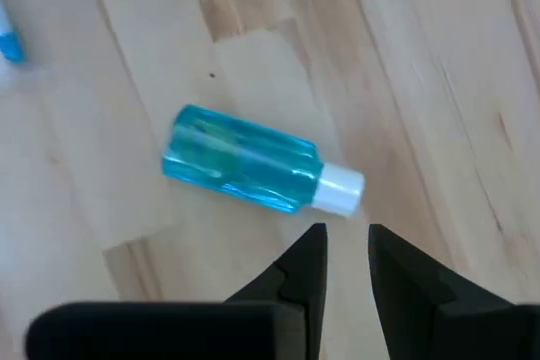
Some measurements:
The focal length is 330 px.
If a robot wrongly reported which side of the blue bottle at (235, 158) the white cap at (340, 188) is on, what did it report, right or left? left
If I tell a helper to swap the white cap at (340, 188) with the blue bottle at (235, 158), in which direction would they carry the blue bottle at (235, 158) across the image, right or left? right
